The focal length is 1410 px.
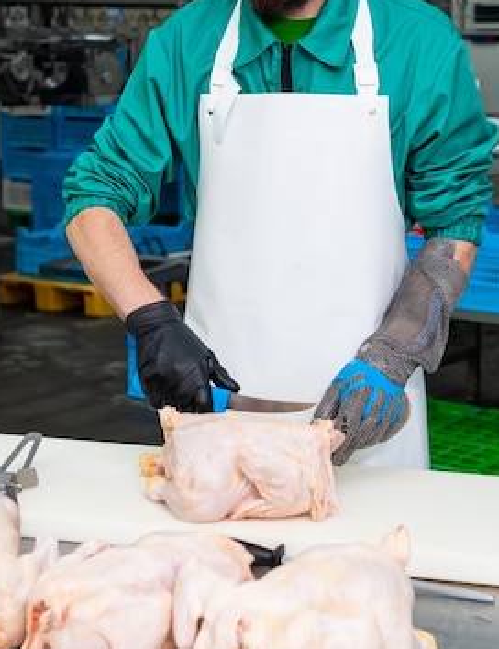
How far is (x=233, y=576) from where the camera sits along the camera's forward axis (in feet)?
5.45

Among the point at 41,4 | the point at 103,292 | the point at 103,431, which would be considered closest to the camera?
the point at 103,292

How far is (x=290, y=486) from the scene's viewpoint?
1.96 metres

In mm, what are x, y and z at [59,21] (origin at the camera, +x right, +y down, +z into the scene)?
(-1235, -1974, 9078)

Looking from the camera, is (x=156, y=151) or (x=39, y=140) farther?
(x=39, y=140)

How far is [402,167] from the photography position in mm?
2620

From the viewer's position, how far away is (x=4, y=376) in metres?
7.35

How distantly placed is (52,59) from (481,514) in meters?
6.81

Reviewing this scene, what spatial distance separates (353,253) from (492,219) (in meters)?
4.07

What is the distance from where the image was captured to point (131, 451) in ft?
7.71

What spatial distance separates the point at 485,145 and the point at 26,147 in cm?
817

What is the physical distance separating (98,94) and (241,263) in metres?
6.24

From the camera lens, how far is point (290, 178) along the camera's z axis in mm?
2557

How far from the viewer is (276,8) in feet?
8.16

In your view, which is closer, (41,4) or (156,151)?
(156,151)

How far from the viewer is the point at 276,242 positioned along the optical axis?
8.53 feet

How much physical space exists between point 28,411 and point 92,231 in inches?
172

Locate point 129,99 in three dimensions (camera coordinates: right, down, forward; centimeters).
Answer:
(-23, -42, 264)

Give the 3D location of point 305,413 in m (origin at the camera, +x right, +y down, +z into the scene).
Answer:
(0.11, 0.17, 2.69)

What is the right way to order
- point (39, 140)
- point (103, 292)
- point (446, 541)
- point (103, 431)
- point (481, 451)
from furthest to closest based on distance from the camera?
1. point (39, 140)
2. point (103, 431)
3. point (481, 451)
4. point (103, 292)
5. point (446, 541)

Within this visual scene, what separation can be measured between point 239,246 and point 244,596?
1176 mm

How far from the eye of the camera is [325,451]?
6.58 feet

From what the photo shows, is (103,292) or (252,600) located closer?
(252,600)
